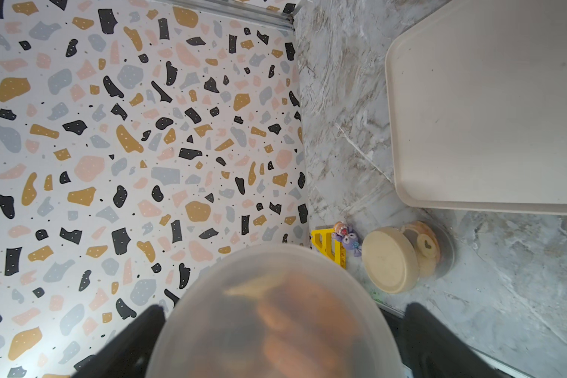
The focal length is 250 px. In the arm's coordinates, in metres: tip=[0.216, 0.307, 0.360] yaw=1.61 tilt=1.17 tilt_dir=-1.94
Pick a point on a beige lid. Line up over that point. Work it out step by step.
Beige lid: at (388, 251)
Where the gripper would land: (286, 317)
Offset right in the image ≈ -0.159 m (as if seen from straight overhead; perspective puts the point's pixel right of the landing spot)
Offset up in the image ≈ -0.065 m (as if seen from straight overhead; perspective puts the point's pixel above the landing spot)
Image right, in the arm's axes = (cos(yaw), sin(yaw)) = (cos(1.61), sin(1.61)) = (-0.039, 0.999)
Image up, in the arm's axes = (-sin(yaw), cos(yaw)) = (-0.999, -0.039)
Move = offset right * image right + offset up * image up = -0.159 * (-0.039, 0.999) + (-0.065) * (-0.999, -0.039) = (0.071, -0.156) m
New position = tip + move = (0.216, 0.307) + (0.071, -0.156) = (0.287, 0.151) m
Distance to move = sqrt(0.071^2 + (-0.156)^2) = 0.171 m
Lined up to begin with (within 0.02 m)? 0.171 >= 0.02, so no
